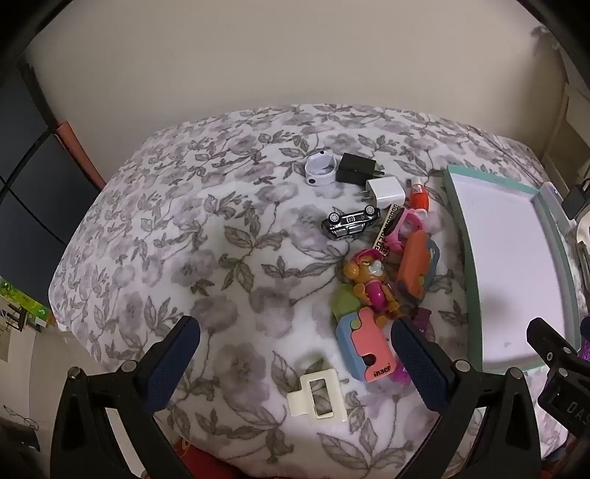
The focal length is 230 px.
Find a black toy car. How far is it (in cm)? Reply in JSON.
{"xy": [336, 227], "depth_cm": 25.0}
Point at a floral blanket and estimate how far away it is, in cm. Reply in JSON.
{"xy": [205, 227], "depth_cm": 32.3}
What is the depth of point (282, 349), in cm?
21.6
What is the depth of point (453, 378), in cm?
5.6
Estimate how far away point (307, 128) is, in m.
0.425
